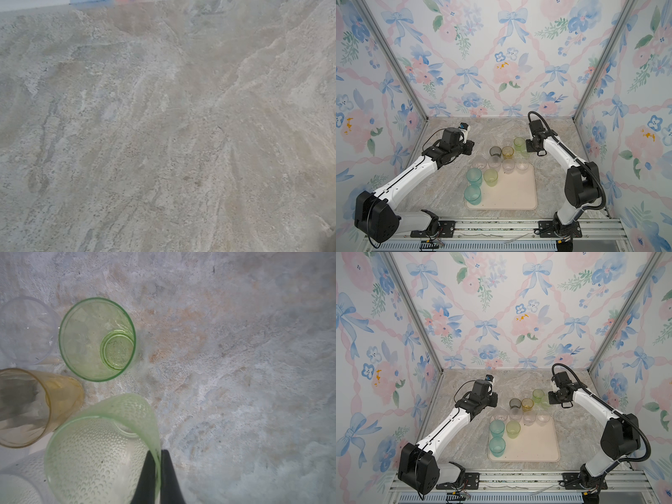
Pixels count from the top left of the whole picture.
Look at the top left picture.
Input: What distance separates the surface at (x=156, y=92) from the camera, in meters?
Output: ~0.394m.
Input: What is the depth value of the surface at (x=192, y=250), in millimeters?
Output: ~298mm.
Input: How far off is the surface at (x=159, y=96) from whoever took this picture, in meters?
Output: ~0.390m.
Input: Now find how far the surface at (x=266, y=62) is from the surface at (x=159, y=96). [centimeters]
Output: ~13.7cm.
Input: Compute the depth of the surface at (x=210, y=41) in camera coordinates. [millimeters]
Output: ~421mm.
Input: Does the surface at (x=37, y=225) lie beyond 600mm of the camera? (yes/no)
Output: No.
